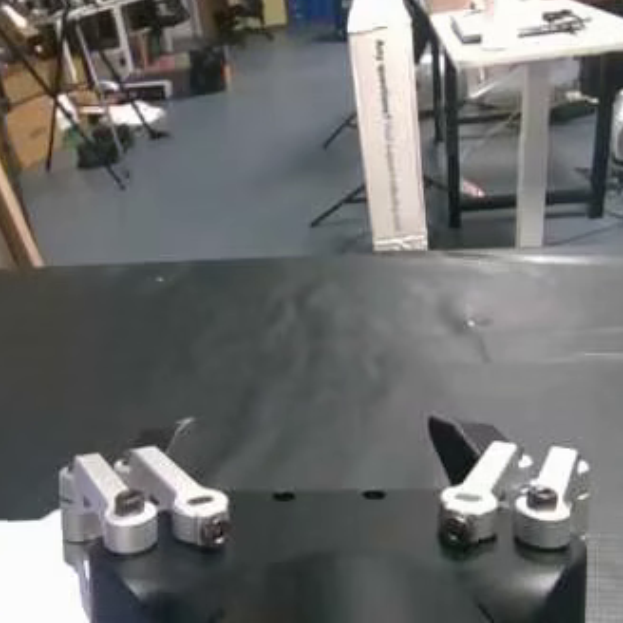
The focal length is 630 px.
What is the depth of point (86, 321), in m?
0.548
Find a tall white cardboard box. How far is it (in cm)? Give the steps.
Pixel: (384, 116)
Opposite edges: (357, 122), (418, 117)
Span in the image = sqrt((418 - 357)**2 + (122 - 117)**2) = 61 px
Actual span ~ 11.5 cm
Depth = focal length * actual span / span in the image = 630 * 11.5 / 61 = 118.8 cm
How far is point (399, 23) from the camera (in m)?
1.117
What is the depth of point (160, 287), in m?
0.582
